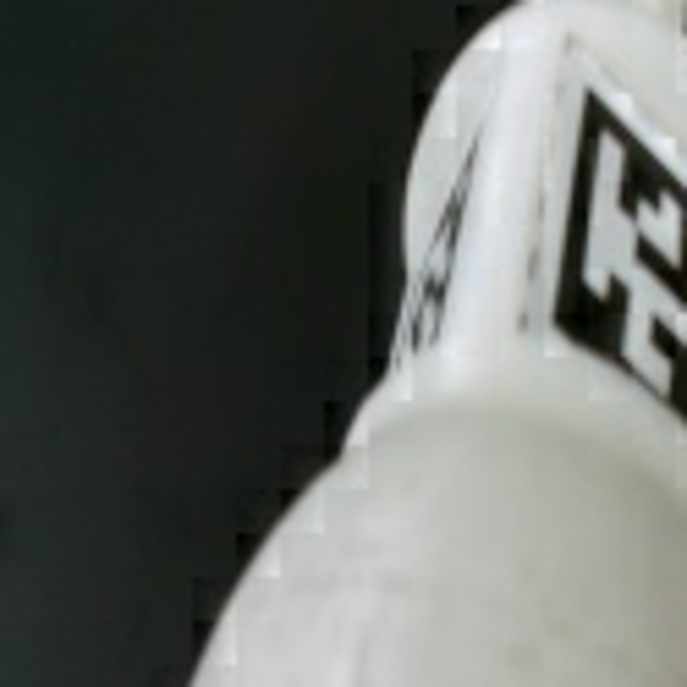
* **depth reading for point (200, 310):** 19 cm.
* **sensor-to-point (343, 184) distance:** 20 cm.
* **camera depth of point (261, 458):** 19 cm.
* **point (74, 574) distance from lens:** 18 cm.
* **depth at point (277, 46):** 20 cm.
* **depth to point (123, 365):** 19 cm.
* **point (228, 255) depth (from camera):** 19 cm.
